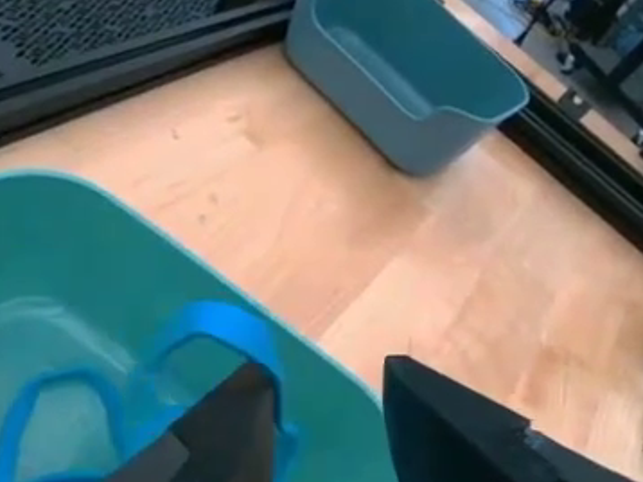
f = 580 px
Under 61 cm from my fingertips to the corner teal basket at 383,51? -> Yes
